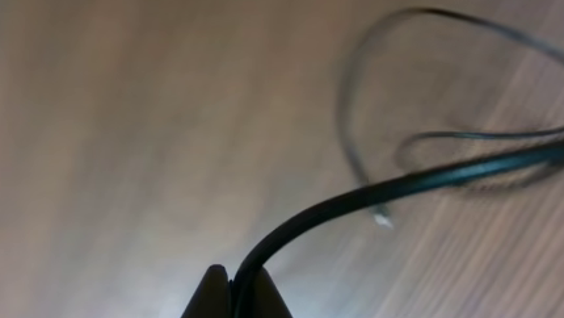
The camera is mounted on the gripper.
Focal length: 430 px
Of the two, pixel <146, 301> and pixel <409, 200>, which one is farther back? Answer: Pixel <146, 301>
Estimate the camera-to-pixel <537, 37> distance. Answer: 284 millimetres
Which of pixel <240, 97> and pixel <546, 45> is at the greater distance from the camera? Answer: Pixel <240, 97>
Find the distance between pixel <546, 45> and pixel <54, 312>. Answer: 525 millimetres
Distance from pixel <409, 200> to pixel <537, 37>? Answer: 134 millimetres
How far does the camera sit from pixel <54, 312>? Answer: 468 millimetres
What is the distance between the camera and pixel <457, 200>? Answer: 309 millimetres
